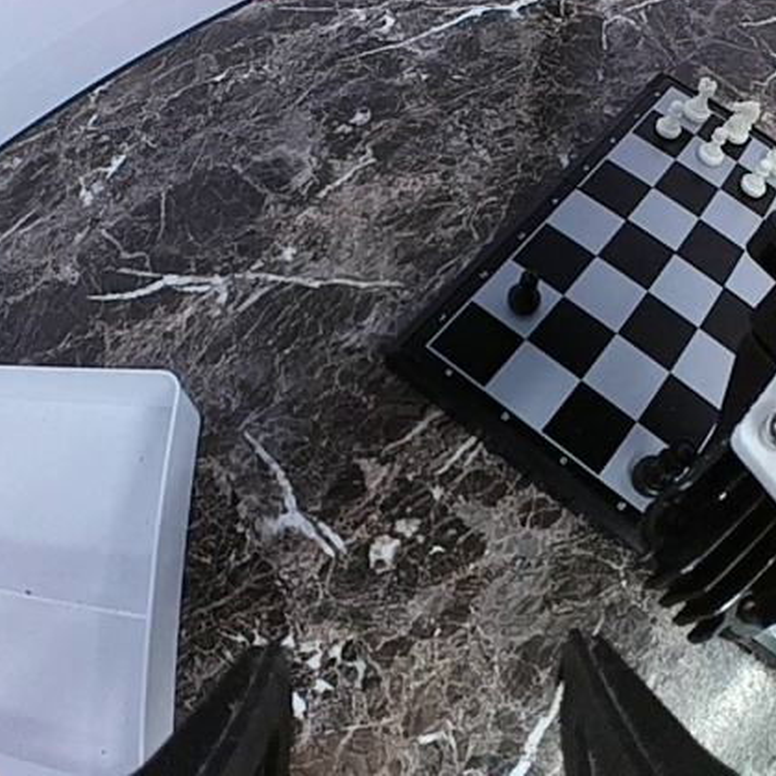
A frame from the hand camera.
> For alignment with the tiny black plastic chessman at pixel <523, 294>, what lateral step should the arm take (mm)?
The left/right displacement of the tiny black plastic chessman at pixel <523, 294> relative to the tool tip is 48 millimeters right.
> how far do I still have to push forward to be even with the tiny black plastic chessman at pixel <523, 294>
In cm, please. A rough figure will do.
The forward offset of the tiny black plastic chessman at pixel <523, 294> from the gripper's fingertips along the gripper's pointing direction is 21 centimeters.
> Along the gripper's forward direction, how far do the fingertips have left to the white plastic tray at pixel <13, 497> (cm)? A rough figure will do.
The fingertips would draw even with the white plastic tray at pixel <13, 497> after a forward move of 14 centimeters.
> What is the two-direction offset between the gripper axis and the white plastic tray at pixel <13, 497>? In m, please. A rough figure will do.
The alignment correction needed for the white plastic tray at pixel <13, 497> in the gripper frame is 0.20 meters left and 0.09 meters down.
